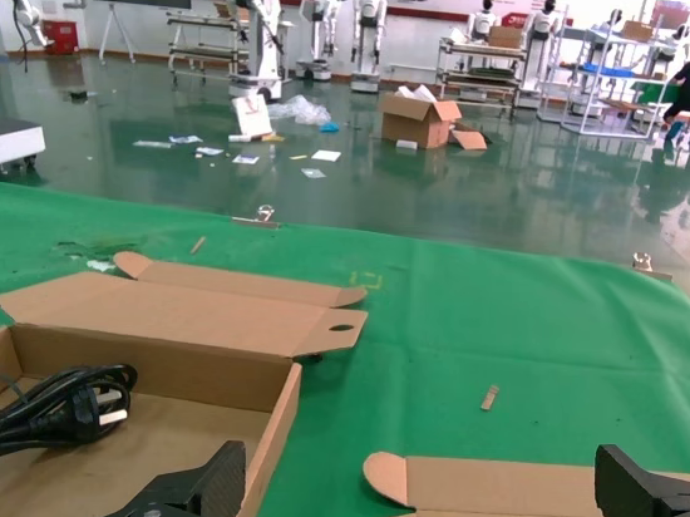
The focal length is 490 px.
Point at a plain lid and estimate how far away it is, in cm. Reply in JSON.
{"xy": [161, 272], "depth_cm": 58.6}
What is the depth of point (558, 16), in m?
5.113
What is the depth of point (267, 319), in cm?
47.3
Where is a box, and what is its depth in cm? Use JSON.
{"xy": [420, 122], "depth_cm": 398.1}
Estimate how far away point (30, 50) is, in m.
5.731
